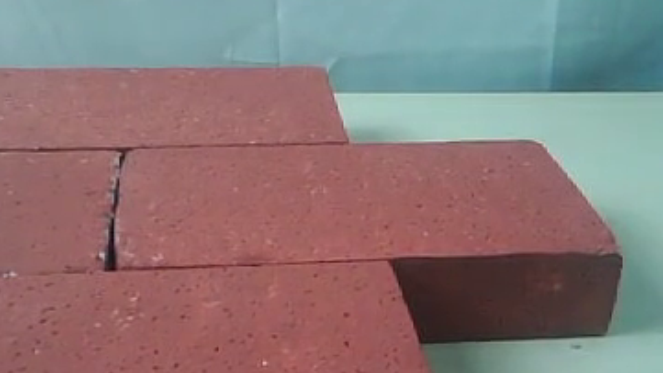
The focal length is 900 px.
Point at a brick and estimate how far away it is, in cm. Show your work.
Pixel: (500, 250)
Endpoints: (118, 249), (612, 238)
Size in pixels = √((612 - 118)² + (249 - 238)²) = 494 px
True size ≈ 22.9 cm
Distance from the camera = focal length · true size / size in pixels = 900 · 22.9 / 494 = 41.7 cm
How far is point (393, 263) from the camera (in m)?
0.406
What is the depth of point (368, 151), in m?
0.495
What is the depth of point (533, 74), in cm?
72.4
